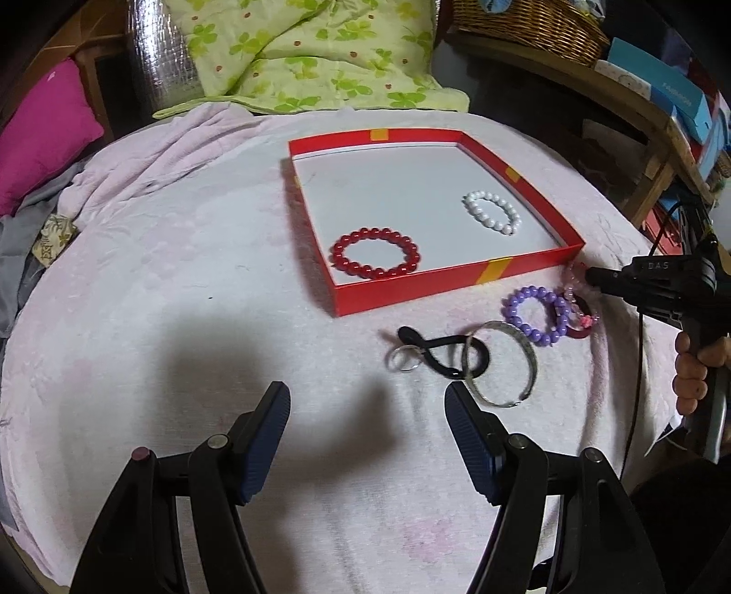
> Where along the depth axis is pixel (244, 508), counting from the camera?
~124 millimetres
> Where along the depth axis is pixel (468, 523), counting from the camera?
~126 millimetres
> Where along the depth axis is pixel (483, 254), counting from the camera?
~230 millimetres
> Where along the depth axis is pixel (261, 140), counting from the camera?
~404 millimetres
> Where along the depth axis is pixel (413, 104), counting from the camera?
~517 millimetres
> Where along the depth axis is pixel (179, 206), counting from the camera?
~283 millimetres
